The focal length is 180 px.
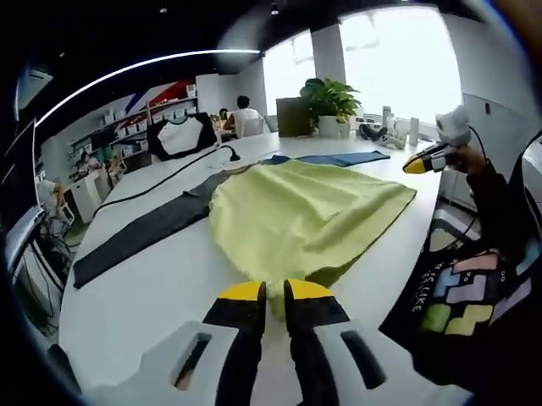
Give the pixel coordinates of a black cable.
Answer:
(163, 181)

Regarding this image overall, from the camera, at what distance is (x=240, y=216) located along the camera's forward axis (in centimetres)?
26.7

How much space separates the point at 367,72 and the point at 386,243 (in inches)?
108.52

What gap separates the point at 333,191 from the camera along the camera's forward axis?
1.021ft

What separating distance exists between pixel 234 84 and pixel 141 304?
584.3 cm

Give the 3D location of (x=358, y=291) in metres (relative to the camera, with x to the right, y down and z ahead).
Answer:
(0.077, 0.086, 0.141)

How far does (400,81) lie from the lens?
1500mm

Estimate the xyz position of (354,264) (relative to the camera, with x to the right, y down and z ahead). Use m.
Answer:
(0.083, 0.068, 0.171)

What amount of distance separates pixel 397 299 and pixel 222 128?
3.239m

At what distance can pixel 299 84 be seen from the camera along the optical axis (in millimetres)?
2963

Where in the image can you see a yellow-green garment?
[305,216]

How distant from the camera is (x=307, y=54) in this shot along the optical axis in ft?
8.071

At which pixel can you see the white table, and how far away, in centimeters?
(152, 296), 14.1 centimeters

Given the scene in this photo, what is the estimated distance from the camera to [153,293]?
0.145m

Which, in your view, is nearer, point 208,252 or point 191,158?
point 208,252

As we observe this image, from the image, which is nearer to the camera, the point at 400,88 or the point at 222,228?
the point at 222,228

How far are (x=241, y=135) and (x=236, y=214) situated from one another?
109.27 inches

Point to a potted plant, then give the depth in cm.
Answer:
(326,97), 83.9 cm

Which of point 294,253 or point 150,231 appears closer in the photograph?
point 294,253

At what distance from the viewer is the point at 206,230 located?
9.92 inches

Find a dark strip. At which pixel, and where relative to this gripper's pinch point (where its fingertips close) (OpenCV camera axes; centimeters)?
(135, 237), offset (-24.7, 1.4, 11.1)

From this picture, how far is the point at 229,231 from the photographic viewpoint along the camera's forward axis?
0.236 metres
